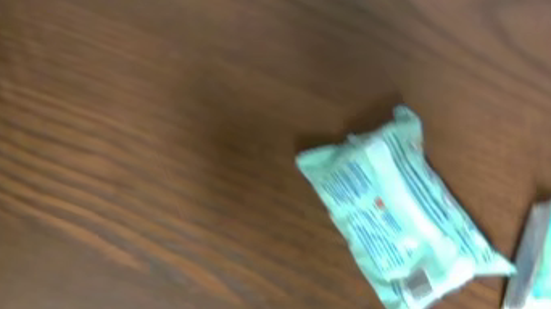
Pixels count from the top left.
- viewer distance to the spot at pixel (265, 7): 36.2 cm
- viewer distance to the spot at pixel (329, 234): 32.2 cm
- viewer distance to the spot at pixel (277, 256): 31.4 cm
- viewer distance to the spot at pixel (413, 135): 31.2 cm
- viewer distance to the spot at pixel (166, 39): 34.6 cm
- viewer distance to the spot at pixel (422, 237): 29.2 cm
- 3D dist the spot at pixel (102, 263) to the spot at pixel (422, 237): 18.5 cm
